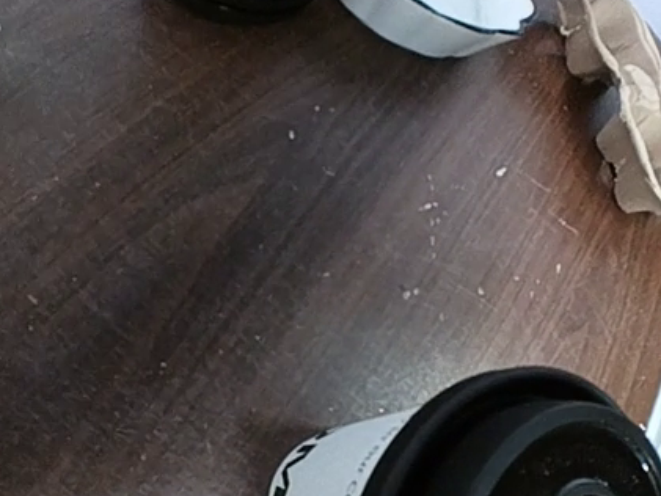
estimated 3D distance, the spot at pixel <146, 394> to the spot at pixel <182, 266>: 5.2 cm
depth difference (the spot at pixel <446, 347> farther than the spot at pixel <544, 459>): 14.6 cm
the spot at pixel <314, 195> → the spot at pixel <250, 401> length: 9.4 cm
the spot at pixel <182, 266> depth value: 20.2 cm
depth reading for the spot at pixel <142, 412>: 17.8 cm
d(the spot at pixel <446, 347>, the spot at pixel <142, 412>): 13.8 cm
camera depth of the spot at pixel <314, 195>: 23.5 cm
